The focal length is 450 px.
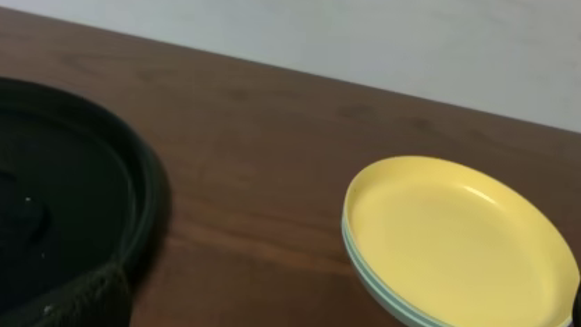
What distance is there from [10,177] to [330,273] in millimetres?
248

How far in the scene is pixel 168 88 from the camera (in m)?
0.517

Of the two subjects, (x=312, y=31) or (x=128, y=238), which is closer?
(x=128, y=238)

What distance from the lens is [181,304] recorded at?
0.291 m

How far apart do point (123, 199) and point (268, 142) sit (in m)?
0.151

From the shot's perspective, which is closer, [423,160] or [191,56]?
[423,160]

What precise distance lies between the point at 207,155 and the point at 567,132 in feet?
1.555

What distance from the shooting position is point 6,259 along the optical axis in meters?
0.302

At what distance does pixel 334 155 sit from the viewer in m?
0.450

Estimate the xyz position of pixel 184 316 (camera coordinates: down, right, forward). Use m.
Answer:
(0.091, -0.062, 0.284)

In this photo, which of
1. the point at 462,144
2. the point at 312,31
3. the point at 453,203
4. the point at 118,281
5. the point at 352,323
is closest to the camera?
the point at 118,281

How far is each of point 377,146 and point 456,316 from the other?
0.214 m

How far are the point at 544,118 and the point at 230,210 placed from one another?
466 mm

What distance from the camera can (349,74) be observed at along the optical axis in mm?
607

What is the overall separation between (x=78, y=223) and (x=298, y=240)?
0.153m

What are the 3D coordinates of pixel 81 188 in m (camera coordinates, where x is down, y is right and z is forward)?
(0.018, -0.155, 0.362)

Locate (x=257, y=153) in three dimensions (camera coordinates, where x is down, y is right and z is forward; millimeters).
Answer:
(-10, -29, 436)

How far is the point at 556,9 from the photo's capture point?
50.7 centimetres

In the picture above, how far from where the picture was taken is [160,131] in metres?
0.446

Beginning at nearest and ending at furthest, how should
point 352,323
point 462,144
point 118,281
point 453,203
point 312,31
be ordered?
point 118,281, point 352,323, point 453,203, point 462,144, point 312,31

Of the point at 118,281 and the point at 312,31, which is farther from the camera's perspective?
the point at 312,31

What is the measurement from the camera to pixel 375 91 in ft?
1.924

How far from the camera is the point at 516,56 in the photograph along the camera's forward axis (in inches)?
21.58
